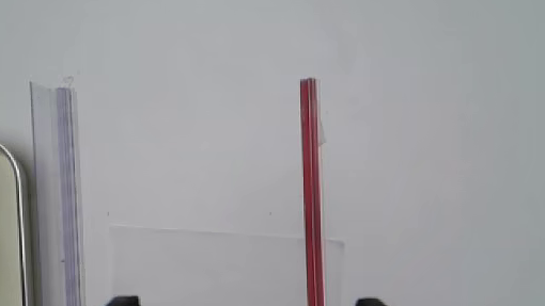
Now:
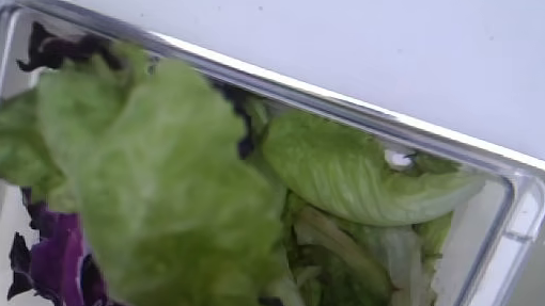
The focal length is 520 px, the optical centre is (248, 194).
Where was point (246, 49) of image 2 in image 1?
out of view
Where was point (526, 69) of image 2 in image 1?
out of view
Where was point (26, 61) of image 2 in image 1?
out of view
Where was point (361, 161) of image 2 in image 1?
out of view
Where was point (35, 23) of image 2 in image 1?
out of view
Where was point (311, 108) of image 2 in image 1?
out of view
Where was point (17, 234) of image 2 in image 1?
out of view
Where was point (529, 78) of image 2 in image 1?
out of view
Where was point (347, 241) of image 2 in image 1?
out of view
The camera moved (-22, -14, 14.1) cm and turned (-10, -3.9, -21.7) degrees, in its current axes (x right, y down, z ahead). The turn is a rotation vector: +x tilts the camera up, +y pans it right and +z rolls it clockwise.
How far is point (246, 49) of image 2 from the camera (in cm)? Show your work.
Match in image 1: out of view, so can't triangulate
Depth by eye ≈ 22.5 cm
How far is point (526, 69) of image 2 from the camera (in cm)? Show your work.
Match in image 1: out of view, so can't triangulate
Depth by eye ≈ 20.7 cm
